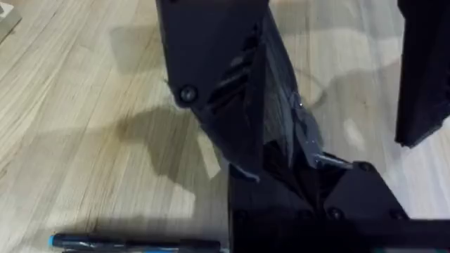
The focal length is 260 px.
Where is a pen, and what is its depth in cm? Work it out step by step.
Location: (133, 242)
Edges: (48, 243), (220, 243)
Span in the image = 220 - 48 = 172 px
Physical span: about 12.8 cm
Distance from the camera = focal length * physical span / span in the image = 260 * 12.8 / 172 = 19.3 cm
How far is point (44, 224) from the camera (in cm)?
20.0
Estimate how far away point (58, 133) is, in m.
0.231
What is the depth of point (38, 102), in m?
0.239
